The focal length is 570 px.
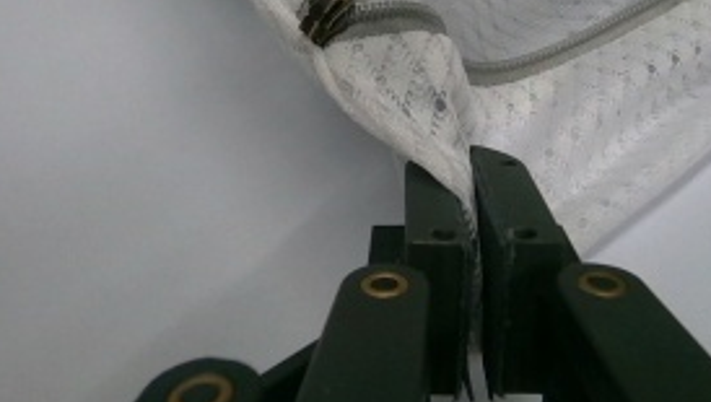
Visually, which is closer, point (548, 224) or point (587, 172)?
point (548, 224)

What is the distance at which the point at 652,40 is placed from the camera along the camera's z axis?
154mm

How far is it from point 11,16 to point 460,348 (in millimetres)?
142

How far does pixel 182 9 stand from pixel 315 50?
7.2cm

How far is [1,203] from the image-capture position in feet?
0.42

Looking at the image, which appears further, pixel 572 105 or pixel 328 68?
pixel 572 105

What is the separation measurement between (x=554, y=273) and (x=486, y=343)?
1.7cm

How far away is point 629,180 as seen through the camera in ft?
0.41

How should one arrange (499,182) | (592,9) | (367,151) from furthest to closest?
(592,9)
(367,151)
(499,182)

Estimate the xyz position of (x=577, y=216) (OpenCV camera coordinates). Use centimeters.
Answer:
(4.8, 0.3, 11.9)

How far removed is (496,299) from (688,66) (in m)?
0.12

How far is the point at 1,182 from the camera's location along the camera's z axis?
5.08 inches

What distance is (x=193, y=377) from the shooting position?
0.06 metres

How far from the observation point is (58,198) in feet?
0.42

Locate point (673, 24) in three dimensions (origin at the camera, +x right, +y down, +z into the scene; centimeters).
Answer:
(9.4, -5.2, 15.6)

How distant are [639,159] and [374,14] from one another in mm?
77

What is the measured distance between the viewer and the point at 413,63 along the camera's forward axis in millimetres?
105

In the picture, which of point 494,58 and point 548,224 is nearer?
point 548,224

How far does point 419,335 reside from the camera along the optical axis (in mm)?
61

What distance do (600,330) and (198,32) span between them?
125 millimetres

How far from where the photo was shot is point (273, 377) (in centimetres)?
6.6

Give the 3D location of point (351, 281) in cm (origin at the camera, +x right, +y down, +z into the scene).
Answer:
(0.0, 1.0, 7.2)

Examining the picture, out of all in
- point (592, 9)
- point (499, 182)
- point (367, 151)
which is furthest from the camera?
point (592, 9)
